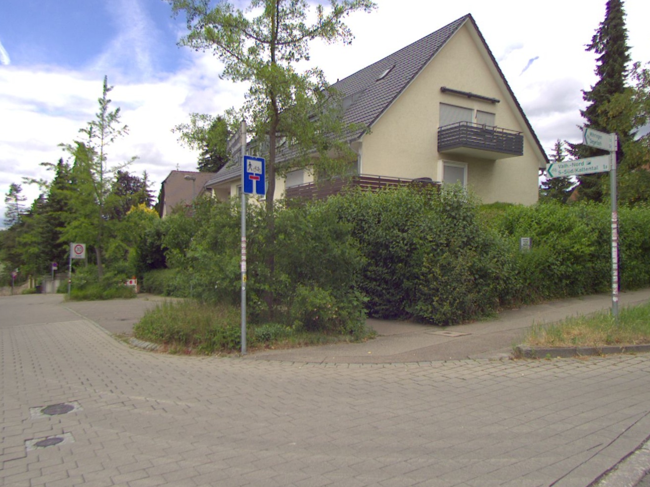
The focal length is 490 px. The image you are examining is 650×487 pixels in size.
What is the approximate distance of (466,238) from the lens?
11095mm

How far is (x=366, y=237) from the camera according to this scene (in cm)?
1213

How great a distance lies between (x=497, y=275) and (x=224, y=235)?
20.2ft

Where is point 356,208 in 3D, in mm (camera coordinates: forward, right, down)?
(13018, 794, -884)

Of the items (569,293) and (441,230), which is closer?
(441,230)

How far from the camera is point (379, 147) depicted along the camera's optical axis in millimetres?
22103

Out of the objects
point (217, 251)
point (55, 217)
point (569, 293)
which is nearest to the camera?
point (217, 251)

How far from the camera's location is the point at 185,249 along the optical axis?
8996mm

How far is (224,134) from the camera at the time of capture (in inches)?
422

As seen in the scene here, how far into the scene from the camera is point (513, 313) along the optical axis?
11251mm

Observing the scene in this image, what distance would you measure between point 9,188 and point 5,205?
2.74 m

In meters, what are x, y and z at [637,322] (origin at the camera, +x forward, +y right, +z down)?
(8.06, 4.83, 1.17)

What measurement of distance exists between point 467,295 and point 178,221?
20.4 feet

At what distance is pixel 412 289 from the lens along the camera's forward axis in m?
11.4

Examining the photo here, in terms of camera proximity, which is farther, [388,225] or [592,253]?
[592,253]

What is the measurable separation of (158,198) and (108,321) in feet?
205

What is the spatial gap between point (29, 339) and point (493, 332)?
924cm

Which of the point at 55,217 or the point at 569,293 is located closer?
the point at 569,293

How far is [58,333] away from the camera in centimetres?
1077

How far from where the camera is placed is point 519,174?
27141 millimetres

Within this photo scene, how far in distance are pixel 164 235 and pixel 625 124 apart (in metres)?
24.3

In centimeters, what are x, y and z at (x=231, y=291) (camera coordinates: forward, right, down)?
(898, -173, 85)

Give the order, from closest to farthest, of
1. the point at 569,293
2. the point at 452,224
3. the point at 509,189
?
1. the point at 452,224
2. the point at 569,293
3. the point at 509,189
